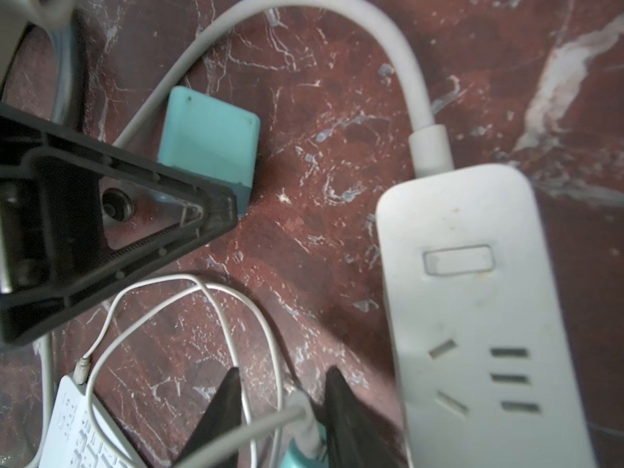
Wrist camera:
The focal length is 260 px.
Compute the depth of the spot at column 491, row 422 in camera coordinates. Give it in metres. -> About 0.077 m from the camera.
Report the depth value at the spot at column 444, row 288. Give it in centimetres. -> It's roughly 8.2 cm from the lens.
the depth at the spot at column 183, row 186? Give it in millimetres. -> 95 mm, roughly.
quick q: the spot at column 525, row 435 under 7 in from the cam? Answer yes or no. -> Yes.
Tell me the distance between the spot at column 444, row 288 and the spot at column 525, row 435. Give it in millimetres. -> roughly 37 mm
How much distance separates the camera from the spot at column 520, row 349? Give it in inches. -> 3.0 in, roughly.
